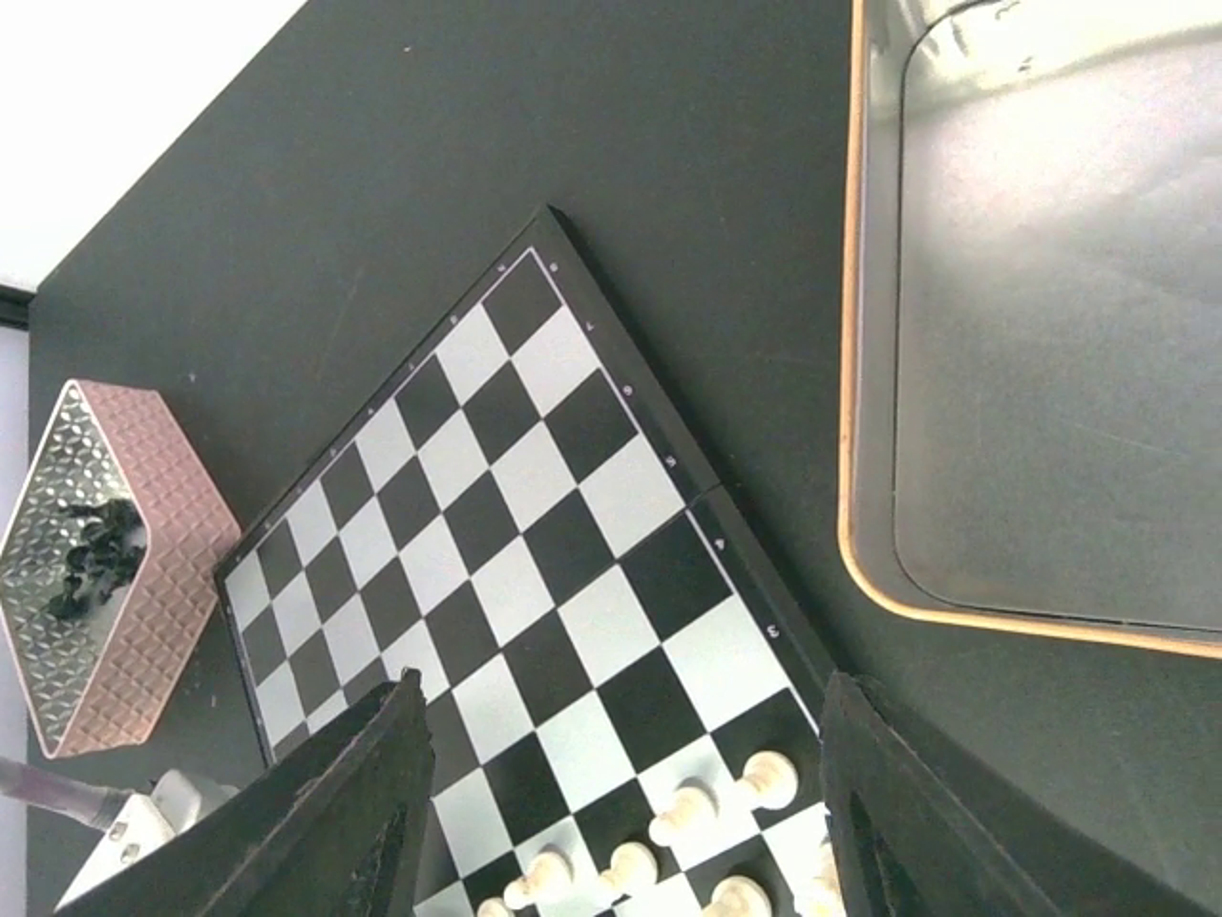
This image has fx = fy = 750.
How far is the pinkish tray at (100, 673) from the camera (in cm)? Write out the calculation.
Real span: about 21.0 cm
Edge pixels: (42, 744), (169, 415)
Span in pixels = sqrt((169 - 42)^2 + (744 - 415)^2) = 353 px
Distance = focal length * real span / span in pixels = 750 * 21.0 / 353 = 44.6 cm
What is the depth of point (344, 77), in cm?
42.1
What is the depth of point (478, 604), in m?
0.295
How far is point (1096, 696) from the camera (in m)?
0.190
